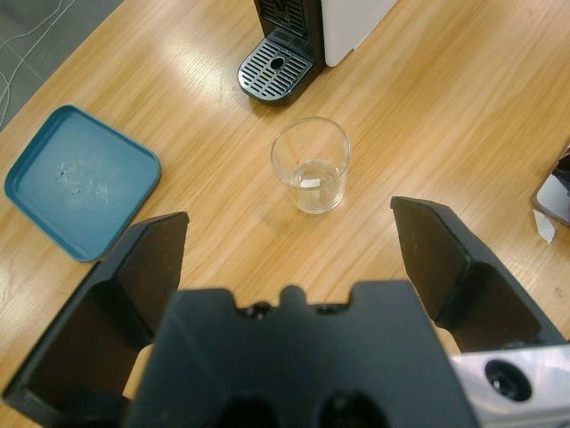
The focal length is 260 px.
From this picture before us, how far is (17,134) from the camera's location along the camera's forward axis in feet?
1.405

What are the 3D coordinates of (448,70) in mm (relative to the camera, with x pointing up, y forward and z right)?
(196, 320, 192)

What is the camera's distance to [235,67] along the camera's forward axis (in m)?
0.379

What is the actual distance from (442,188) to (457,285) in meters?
0.250

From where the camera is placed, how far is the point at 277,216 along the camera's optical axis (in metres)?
0.315

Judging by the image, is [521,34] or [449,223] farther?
[521,34]

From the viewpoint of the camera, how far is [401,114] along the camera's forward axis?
31.8cm

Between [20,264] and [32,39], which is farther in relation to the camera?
[32,39]

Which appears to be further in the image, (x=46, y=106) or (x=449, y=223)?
(x=46, y=106)

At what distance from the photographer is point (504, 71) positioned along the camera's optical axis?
0.308 m

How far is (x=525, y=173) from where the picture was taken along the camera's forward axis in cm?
27.9

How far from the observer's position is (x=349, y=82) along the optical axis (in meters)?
0.340

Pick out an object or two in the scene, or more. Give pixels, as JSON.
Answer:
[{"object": "glass", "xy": [310, 166]}]

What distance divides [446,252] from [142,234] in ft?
0.325

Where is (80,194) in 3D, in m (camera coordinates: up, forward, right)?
(0.051, 0.370, -0.296)

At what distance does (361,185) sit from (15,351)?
0.495 metres

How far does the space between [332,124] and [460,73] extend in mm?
204

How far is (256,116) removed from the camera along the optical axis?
1.159ft
